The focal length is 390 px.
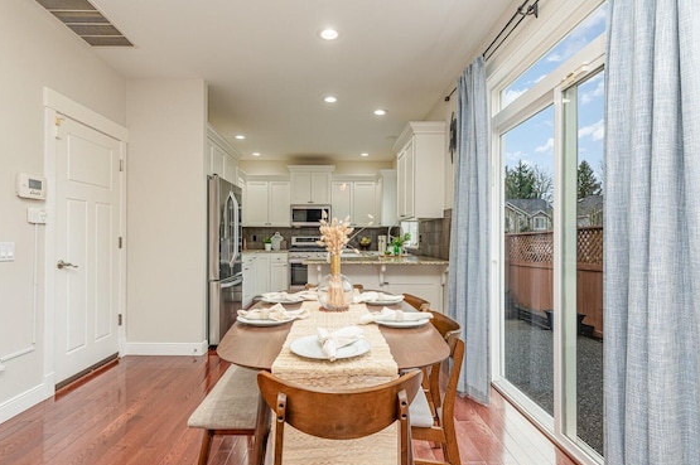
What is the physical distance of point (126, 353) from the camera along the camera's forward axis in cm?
370

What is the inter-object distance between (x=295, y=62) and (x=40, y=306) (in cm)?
273

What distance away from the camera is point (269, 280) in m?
6.55

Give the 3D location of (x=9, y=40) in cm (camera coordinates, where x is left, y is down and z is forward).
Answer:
(215, -121, 241)

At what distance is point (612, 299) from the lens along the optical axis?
1453 millimetres

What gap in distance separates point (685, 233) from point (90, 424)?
306cm

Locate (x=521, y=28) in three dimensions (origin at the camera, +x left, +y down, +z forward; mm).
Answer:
(-1056, -1261, 2459)

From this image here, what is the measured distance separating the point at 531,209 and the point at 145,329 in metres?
3.56

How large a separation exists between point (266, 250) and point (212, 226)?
292 cm

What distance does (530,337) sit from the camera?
2.64m

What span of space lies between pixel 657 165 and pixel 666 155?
0.04 metres

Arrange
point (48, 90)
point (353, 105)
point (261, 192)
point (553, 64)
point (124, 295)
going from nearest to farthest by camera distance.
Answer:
point (553, 64) < point (48, 90) < point (124, 295) < point (353, 105) < point (261, 192)

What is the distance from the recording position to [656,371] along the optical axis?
122 cm

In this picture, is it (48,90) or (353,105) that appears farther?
(353,105)

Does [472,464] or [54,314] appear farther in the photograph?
[54,314]

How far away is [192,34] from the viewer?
2.93 metres

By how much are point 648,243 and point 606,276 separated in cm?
24

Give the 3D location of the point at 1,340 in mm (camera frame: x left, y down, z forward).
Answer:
(2149, 669, 2324)

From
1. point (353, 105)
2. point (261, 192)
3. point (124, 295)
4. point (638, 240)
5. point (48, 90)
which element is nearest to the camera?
point (638, 240)

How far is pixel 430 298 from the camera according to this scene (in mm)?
3890

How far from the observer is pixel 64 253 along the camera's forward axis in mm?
2959

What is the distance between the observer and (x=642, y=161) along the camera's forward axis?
1.31 meters
